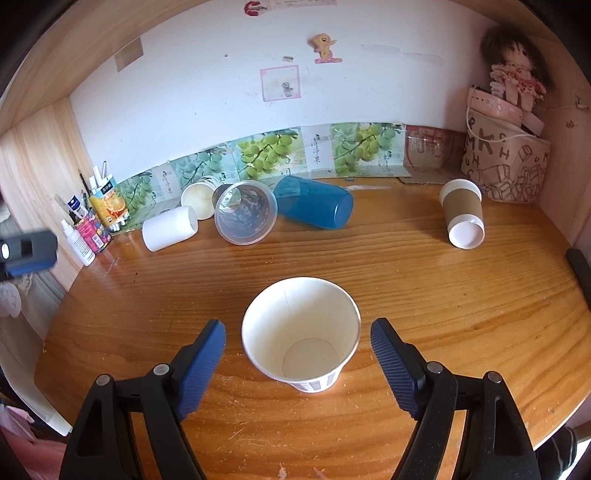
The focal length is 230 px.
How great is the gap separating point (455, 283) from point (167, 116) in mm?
597

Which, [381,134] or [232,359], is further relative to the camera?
[381,134]

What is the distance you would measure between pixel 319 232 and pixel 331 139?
0.754ft

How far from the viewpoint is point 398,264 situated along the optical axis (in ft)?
0.857

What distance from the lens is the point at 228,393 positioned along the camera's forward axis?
18.1 cm

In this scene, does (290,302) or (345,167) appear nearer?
(290,302)

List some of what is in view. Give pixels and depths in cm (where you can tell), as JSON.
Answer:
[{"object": "bench", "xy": [443, 295], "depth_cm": 21.9}, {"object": "white paper cup", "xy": [301, 334]}]

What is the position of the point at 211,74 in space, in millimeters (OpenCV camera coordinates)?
(-170, -362, 307)

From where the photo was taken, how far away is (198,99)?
34.4 cm

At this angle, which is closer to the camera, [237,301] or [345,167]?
[237,301]

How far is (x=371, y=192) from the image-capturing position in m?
0.383

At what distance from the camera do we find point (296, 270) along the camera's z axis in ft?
0.916

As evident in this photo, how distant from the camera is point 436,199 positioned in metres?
0.347

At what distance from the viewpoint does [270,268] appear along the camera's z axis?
0.944ft

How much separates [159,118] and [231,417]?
552 millimetres

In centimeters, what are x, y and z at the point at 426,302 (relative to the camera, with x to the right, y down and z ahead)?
(13.8, 4.6, 21.8)

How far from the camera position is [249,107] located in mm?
368
